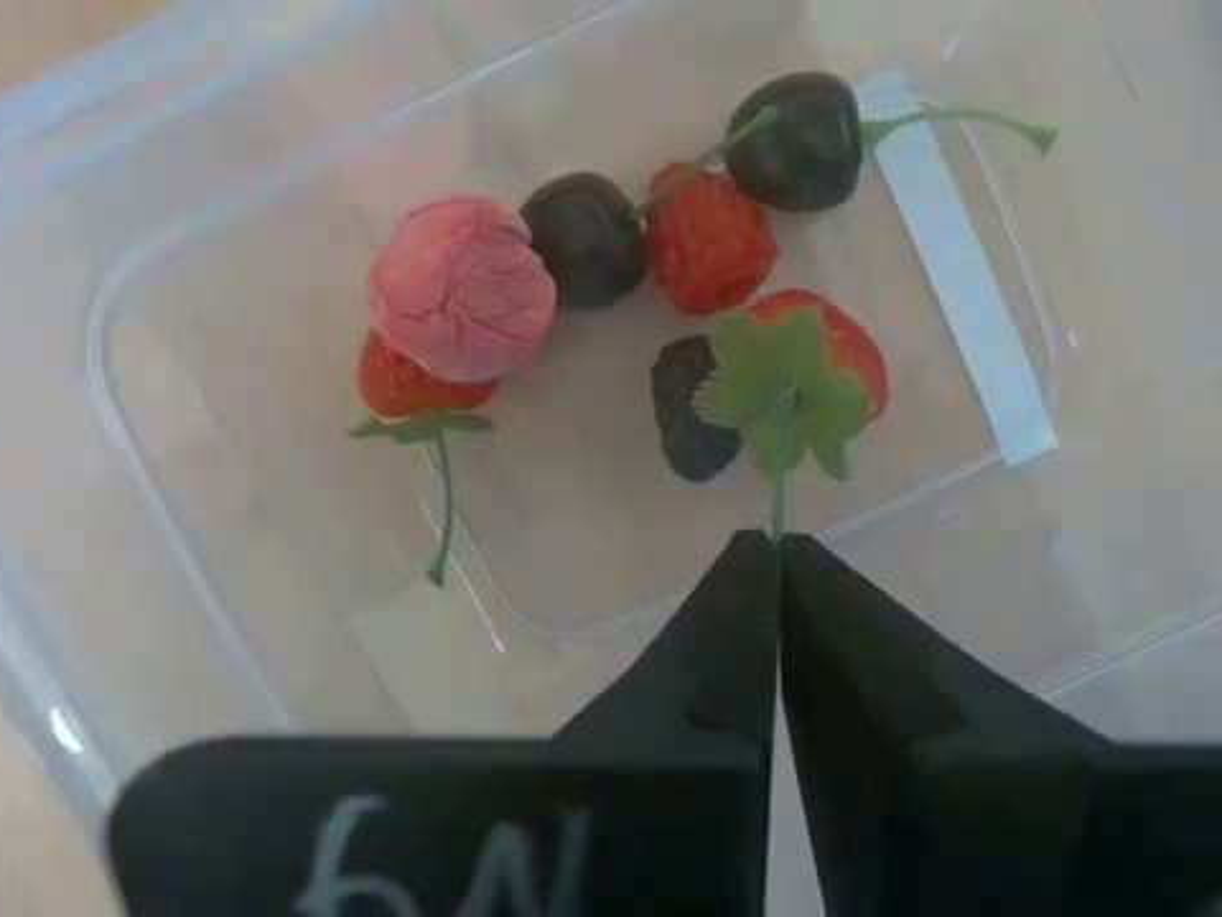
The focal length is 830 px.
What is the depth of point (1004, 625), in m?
0.174
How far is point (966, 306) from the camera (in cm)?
16.4
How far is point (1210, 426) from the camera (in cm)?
17.0
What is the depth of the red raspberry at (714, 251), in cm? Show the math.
Real size ≈ 2.2 cm
Opposite edges: (670, 192), (747, 296)
Apparent size = √((747 − 670)² + (296 − 192)²) = 129 px
Distance = focal length × real size ÷ apparent size = 830 × 2.2 ÷ 129 = 14.2 cm
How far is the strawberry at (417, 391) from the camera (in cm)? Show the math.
Real size ≈ 1.8 cm
Opposite edges: (359, 367), (460, 409)
Apparent size = √((460 − 359)² + (409 − 367)²) = 109 px
Distance = focal length × real size ÷ apparent size = 830 × 1.8 ÷ 109 = 13.7 cm
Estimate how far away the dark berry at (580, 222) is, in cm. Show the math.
Real size ≈ 2.3 cm
Opposite edges: (560, 177), (616, 300)
Apparent size = √((616 − 560)² + (300 − 177)²) = 135 px
Distance = focal length × real size ÷ apparent size = 830 × 2.3 ÷ 135 = 14.1 cm
